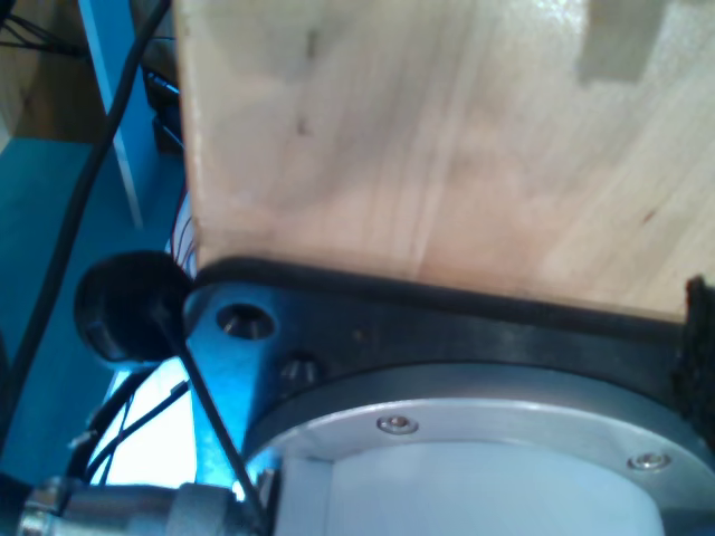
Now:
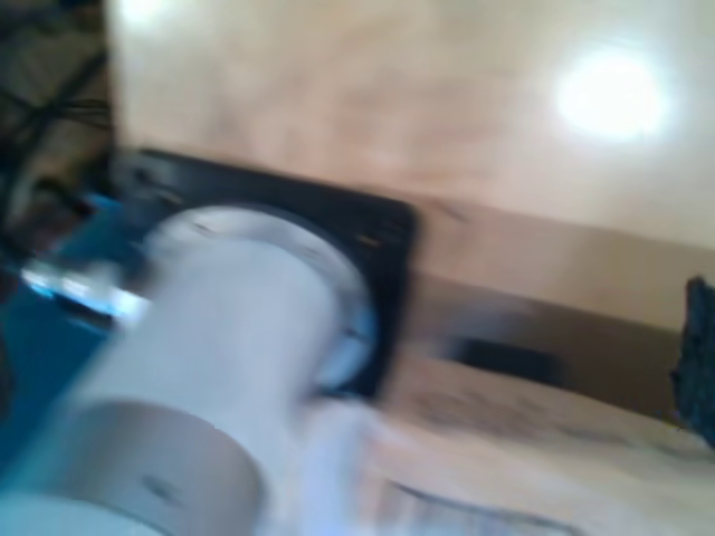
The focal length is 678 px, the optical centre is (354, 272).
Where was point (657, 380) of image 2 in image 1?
out of view
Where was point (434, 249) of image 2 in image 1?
out of view
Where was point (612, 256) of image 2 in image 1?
out of view
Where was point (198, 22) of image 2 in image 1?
out of view
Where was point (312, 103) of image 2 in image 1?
out of view
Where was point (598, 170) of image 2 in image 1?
out of view
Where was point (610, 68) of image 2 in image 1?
out of view
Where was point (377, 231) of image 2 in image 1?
out of view
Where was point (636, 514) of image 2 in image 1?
out of view
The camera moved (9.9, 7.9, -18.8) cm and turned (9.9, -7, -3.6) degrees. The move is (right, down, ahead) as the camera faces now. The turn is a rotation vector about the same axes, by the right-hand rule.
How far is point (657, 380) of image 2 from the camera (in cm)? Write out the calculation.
In image 1: out of view, so can't triangulate
Depth by eye ≈ 33.6 cm
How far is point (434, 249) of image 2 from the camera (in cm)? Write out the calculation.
In image 1: out of view, so can't triangulate
Depth by eye ≈ 31.8 cm
